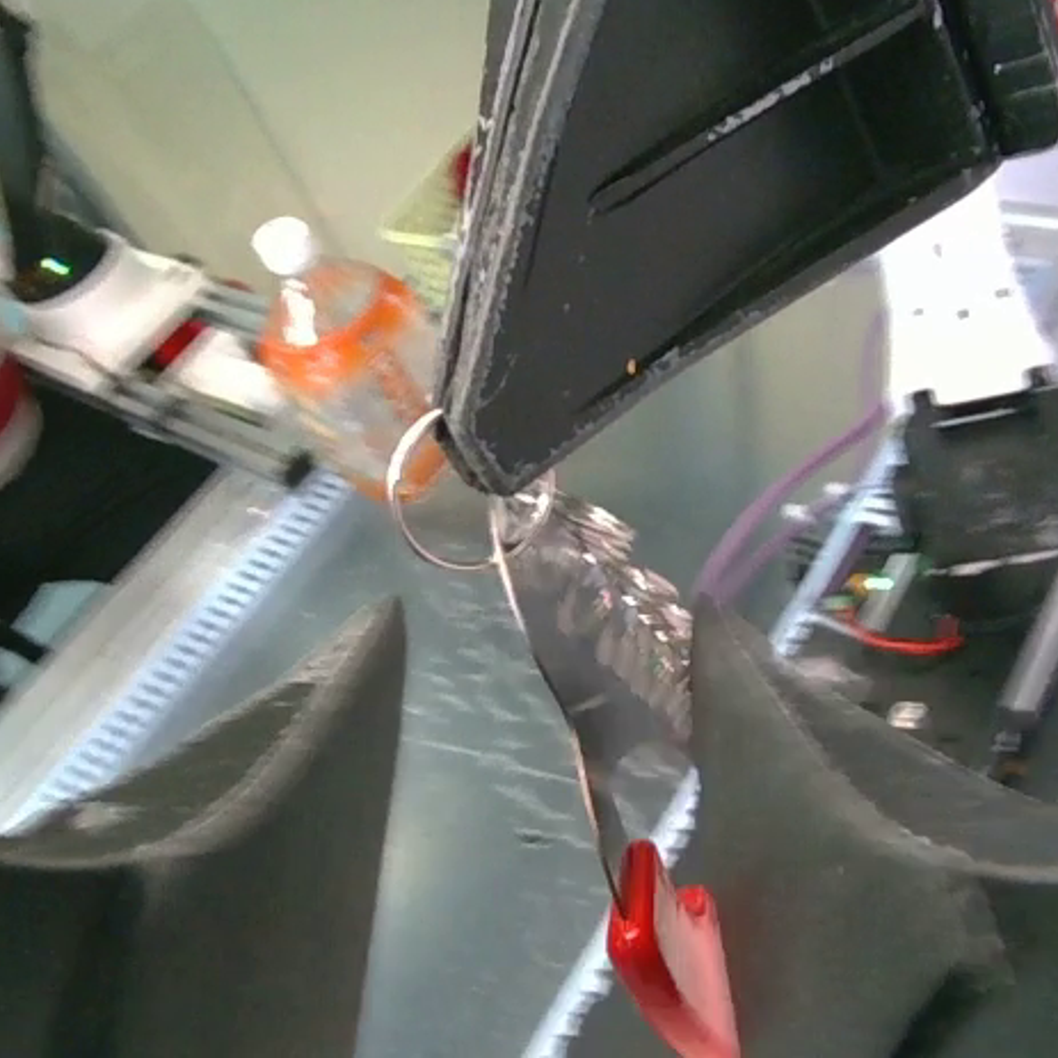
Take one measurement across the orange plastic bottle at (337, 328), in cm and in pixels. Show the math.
Real size ≈ 14.7 cm
Edges: (270, 223), (403, 431)
Size in pixels = sqrt((403 - 270)^2 + (431 - 223)^2) = 247 px
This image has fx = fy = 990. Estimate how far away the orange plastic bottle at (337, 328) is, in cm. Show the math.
Depth = focal length * real size / size in pixels = 990 * 14.7 / 247 = 58.9 cm
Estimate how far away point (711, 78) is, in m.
0.122
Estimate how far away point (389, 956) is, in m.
0.494
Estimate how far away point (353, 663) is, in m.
0.113
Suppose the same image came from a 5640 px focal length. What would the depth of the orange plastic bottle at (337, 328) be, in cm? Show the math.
Depth = focal length * real size / size in pixels = 5640 * 14.7 / 247 = 335.7 cm
